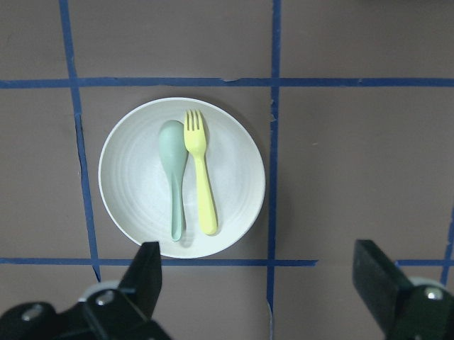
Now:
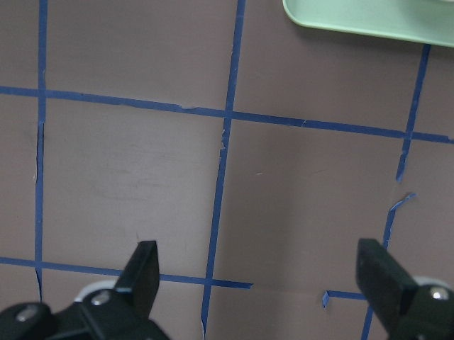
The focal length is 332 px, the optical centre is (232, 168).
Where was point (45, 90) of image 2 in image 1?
[76, 78]
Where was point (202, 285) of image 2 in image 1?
[265, 267]
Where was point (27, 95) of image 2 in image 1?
[59, 88]
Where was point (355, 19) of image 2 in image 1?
out of view
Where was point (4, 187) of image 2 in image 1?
[50, 188]
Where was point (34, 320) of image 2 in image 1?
on the gripper
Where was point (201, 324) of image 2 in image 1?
[267, 304]
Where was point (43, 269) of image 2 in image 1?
[101, 266]
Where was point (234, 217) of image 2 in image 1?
[291, 192]
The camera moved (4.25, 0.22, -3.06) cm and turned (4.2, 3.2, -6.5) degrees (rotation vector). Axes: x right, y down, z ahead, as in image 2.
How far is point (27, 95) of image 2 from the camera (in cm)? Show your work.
Same point in image 1: (59, 88)
Lens distortion: small
With the camera's turn undone = (59, 88) rotated by (-4.2, -3.2, 6.5) degrees = (47, 91)
Disparity in x = 47 - 27 = 20 px
Pixels from centre = 47 - 232 = -185 px
Depth = (focal length * move right - pixels from centre * move ahead) / disparity = (332 * 4.25 - (-185) * (-3.06)) / 20 = (1411 - 566.1) / 20 = 844.9 / 20 = 42.2 cm
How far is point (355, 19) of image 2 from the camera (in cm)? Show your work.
Same point in image 1: out of view, so can't triangulate
Depth ~ 40.1 cm
